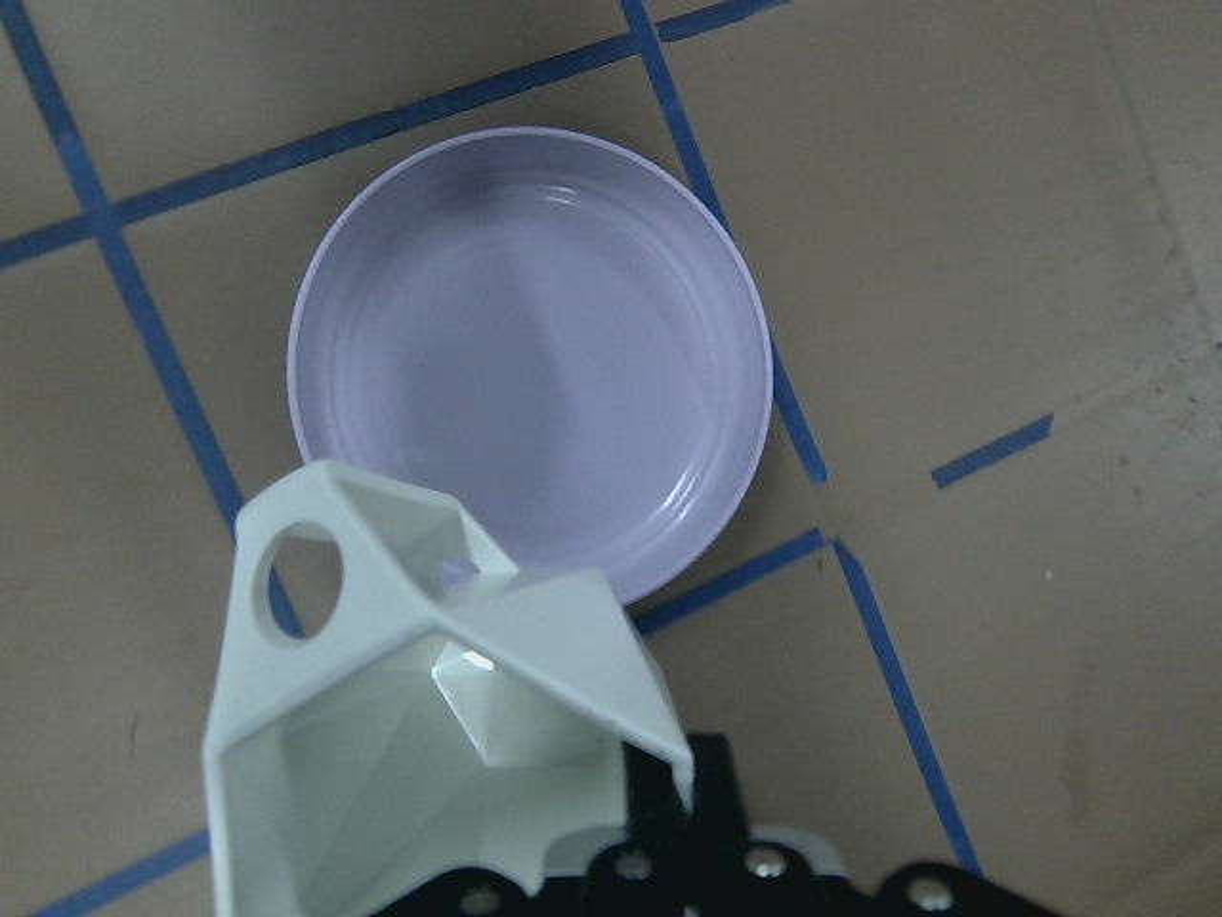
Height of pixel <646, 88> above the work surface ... 0 millimetres
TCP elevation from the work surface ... 227 millimetres
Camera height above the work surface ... 379 millimetres
